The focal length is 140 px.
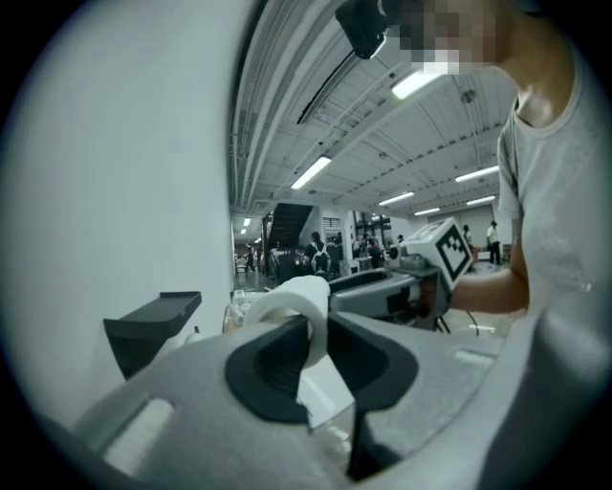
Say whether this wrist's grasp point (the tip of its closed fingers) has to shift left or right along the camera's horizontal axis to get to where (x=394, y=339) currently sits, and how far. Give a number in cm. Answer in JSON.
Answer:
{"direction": "right", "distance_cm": 3.5}

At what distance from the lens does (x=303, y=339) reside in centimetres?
9.5

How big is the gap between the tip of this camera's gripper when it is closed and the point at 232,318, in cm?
107.1

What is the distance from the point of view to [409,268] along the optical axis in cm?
14.5

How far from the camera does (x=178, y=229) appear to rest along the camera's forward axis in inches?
11.62

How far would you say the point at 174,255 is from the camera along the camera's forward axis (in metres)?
0.273

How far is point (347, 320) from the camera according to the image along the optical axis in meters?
0.088

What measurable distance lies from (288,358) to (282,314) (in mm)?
32

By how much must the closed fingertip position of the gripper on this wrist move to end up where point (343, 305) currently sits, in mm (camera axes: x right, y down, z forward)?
(25, 5, 19)

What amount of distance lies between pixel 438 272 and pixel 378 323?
99 millimetres

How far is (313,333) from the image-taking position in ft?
0.318

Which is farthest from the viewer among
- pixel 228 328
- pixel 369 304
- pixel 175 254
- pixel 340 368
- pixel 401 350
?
pixel 228 328

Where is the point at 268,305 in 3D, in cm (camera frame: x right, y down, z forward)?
(-3.0, 4.6, 10.0)

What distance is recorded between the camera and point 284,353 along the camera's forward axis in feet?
0.243

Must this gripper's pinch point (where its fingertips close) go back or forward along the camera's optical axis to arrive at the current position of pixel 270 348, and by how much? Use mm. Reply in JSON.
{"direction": "back", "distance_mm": 45}

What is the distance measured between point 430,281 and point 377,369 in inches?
4.51

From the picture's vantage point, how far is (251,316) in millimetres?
100

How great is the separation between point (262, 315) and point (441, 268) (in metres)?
0.173

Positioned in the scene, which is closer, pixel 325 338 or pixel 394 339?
pixel 394 339

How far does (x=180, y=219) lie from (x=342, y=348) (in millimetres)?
446

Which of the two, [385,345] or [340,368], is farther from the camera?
[340,368]

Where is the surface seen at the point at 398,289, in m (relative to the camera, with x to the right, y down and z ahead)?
(0.084, 0.043, 0.121)

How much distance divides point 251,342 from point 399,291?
0.420 feet

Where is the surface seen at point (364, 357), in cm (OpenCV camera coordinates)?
(3.0, 6.1, 6.4)

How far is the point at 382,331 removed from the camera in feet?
0.221

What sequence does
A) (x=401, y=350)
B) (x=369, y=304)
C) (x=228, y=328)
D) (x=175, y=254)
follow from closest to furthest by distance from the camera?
(x=401, y=350), (x=369, y=304), (x=175, y=254), (x=228, y=328)

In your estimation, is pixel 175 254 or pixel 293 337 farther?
pixel 175 254
